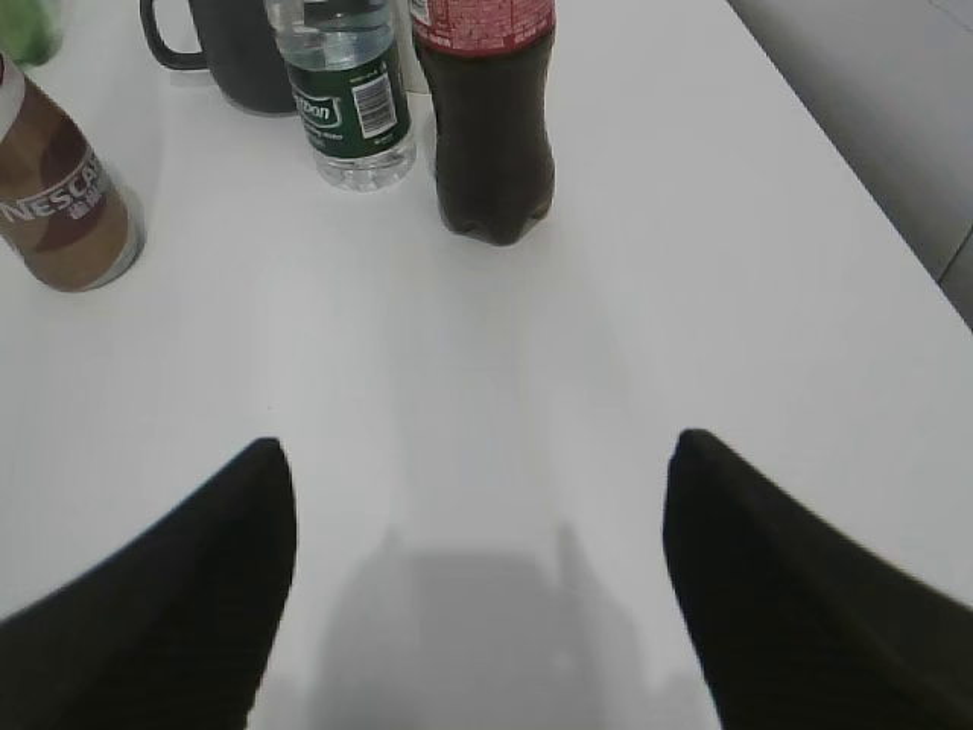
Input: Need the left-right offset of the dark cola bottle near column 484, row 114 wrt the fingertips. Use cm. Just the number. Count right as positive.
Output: 0.5
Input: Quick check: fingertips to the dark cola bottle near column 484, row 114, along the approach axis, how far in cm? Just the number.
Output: 21.3
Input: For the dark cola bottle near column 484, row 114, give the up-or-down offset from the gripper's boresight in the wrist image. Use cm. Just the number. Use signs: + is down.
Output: -3.0
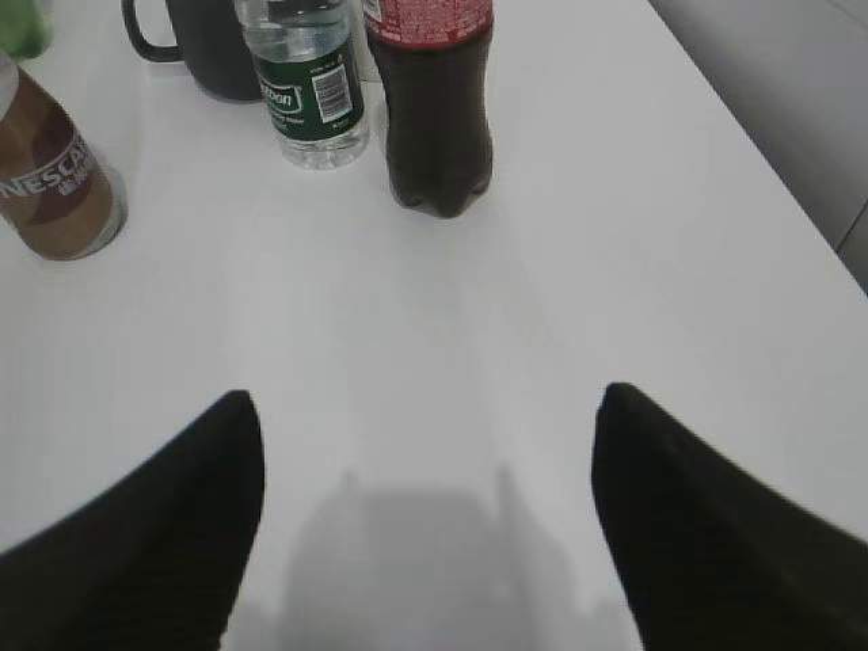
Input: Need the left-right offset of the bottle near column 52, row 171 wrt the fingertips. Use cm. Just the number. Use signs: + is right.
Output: -17.7
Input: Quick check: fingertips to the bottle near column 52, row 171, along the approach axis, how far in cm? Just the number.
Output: 22.3
